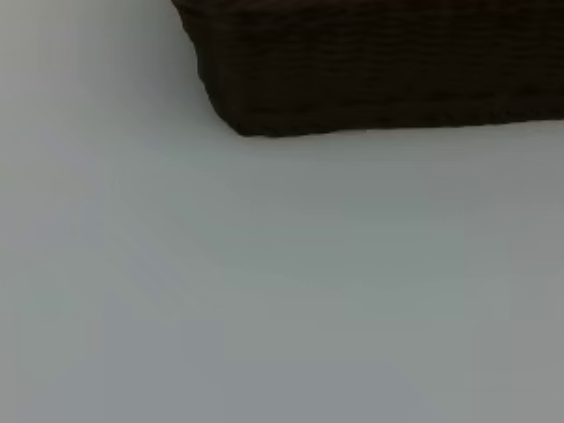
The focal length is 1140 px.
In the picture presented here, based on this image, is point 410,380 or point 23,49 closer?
point 410,380

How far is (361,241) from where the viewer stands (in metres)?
0.51

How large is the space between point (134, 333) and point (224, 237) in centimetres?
6.6

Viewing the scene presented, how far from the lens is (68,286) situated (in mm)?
486

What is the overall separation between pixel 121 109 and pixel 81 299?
121mm

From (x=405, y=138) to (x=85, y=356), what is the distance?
7.66 inches

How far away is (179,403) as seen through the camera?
1.466ft

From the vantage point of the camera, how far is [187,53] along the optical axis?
0.60 meters

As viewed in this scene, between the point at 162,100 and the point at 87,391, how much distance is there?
0.18 m

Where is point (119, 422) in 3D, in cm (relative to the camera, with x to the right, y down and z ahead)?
(-6.3, 8.2, 44.0)

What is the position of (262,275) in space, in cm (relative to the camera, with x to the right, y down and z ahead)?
(-0.9, 2.8, 49.6)

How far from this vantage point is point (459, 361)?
0.47 metres

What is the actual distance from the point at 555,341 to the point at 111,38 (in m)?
0.28

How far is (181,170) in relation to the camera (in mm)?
538

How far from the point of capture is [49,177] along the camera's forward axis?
0.53 meters

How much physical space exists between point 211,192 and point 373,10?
0.363 ft

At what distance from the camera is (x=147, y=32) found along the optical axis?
607mm

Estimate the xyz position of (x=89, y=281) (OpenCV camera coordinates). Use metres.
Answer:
(-0.083, 0.030, 0.489)

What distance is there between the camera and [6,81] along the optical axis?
576mm

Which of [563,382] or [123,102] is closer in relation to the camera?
[563,382]

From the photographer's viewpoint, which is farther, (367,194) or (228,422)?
(367,194)
